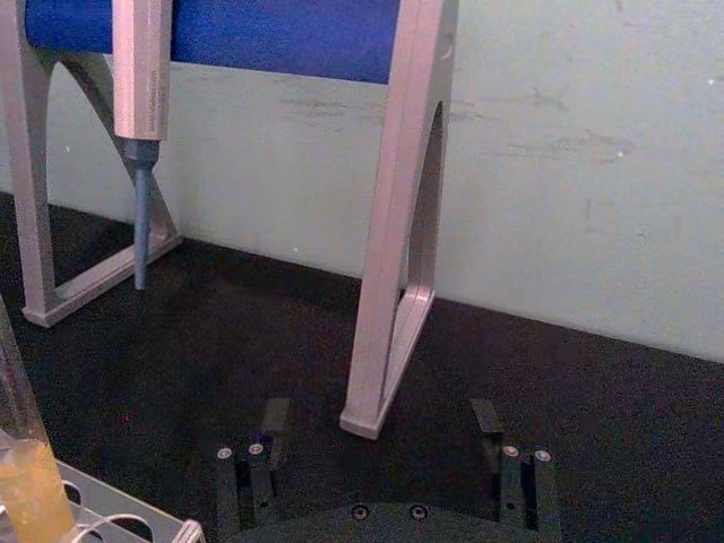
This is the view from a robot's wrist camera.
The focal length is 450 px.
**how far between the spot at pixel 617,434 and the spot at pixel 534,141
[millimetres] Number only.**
215

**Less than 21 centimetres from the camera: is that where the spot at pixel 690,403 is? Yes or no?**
No

